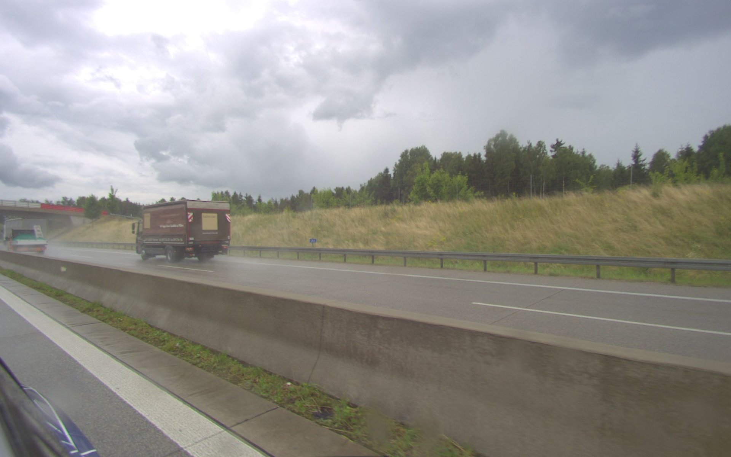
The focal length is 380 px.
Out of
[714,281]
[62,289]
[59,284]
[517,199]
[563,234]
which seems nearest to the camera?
[62,289]

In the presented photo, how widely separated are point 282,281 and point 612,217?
1577cm

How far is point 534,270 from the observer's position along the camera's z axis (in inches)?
561

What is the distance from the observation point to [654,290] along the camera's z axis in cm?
962

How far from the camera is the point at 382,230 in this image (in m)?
26.2

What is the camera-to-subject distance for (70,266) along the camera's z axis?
32.7 ft

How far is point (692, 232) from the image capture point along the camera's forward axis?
50.4 feet

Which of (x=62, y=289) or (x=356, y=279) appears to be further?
(x=356, y=279)

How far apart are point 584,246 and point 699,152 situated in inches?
2847

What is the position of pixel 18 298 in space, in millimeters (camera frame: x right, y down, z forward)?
(-7999, 1614, 8914)

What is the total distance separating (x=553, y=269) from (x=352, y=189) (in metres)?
22.9

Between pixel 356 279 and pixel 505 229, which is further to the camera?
pixel 505 229

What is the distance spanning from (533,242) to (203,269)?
624 inches

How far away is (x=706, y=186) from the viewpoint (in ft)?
56.6

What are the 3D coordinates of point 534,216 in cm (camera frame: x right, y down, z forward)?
(955, -57, 2075)

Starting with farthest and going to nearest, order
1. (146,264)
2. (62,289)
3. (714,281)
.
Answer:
(146,264) → (714,281) → (62,289)

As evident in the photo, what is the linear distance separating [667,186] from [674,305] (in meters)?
13.8

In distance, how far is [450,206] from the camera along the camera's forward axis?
25398 mm

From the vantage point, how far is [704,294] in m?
8.83

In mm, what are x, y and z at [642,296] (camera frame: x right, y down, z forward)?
(6443, 1537, 8661)

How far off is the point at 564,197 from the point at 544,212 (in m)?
1.70

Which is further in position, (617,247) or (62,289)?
(617,247)

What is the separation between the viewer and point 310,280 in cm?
1287
